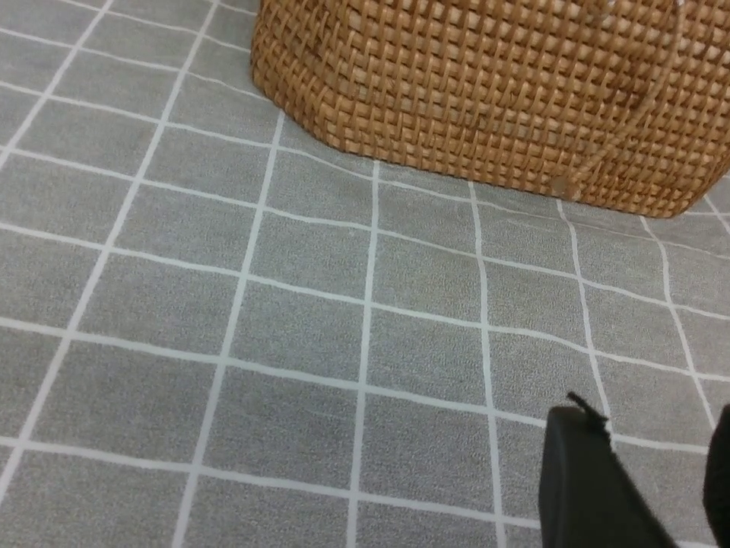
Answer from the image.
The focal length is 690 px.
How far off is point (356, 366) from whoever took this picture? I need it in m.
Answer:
0.247m
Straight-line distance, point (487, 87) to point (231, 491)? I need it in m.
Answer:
0.201m
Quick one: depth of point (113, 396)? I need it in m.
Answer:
0.216m
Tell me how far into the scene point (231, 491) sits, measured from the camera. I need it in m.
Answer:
0.205m
